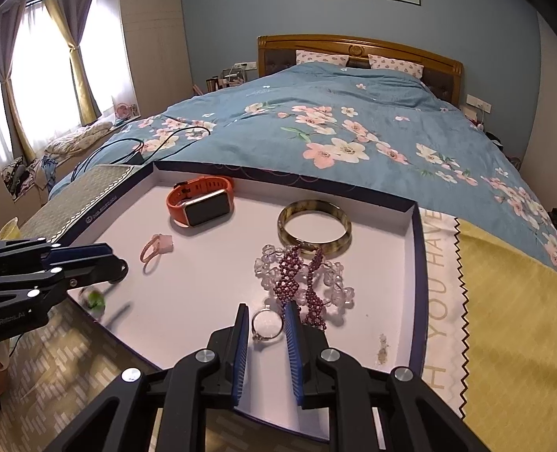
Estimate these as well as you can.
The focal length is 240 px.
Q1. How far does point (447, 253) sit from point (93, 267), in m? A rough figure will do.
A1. Estimated: 0.28 metres.

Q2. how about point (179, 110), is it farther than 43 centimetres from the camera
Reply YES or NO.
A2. YES.

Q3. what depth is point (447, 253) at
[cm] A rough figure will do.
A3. 18 centimetres or so.

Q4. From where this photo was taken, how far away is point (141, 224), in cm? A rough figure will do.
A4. Looks like 22 centimetres.

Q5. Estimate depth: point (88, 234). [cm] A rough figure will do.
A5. Somewhere near 20 centimetres.

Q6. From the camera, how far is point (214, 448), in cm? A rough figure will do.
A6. The camera is 8 centimetres from point (214, 448).

